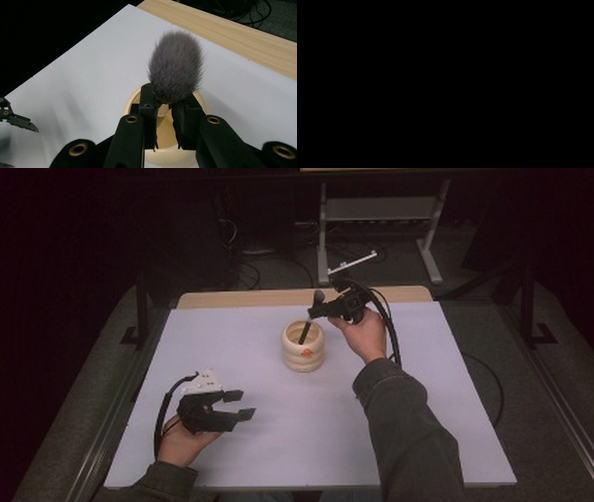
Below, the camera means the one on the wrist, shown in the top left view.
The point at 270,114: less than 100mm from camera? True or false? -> false
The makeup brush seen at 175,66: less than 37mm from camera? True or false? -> false
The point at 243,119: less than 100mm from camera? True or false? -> false
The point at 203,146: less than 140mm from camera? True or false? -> true
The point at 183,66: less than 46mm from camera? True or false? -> false
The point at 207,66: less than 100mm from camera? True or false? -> false
